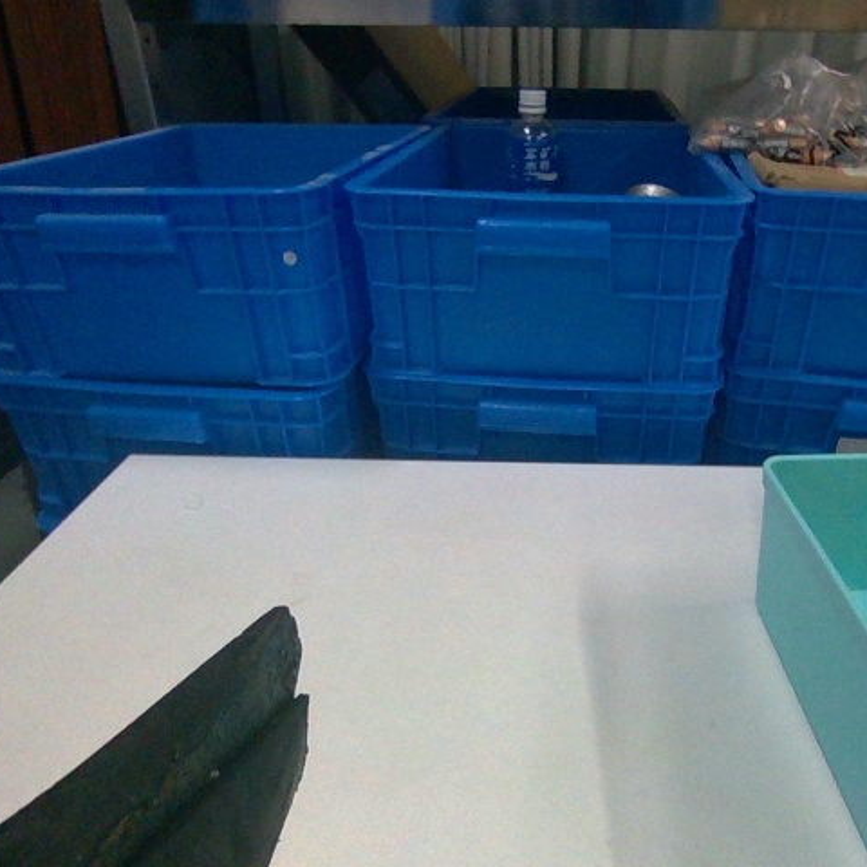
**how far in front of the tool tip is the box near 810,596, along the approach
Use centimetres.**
20.2 centimetres

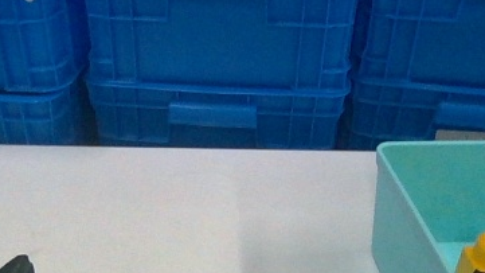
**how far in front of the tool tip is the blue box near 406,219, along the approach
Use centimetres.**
21.8 centimetres

